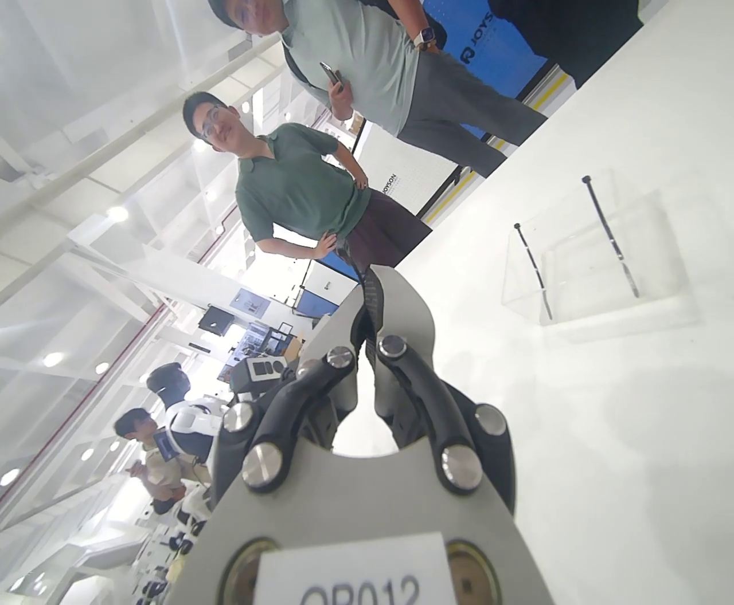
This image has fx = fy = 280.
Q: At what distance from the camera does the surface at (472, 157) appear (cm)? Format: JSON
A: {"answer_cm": 119.0}
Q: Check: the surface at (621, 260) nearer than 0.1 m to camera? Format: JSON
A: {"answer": false}
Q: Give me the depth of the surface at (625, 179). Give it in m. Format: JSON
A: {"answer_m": 0.228}
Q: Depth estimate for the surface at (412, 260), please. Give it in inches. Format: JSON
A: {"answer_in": 26.8}
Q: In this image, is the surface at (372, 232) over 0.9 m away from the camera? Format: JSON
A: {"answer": true}
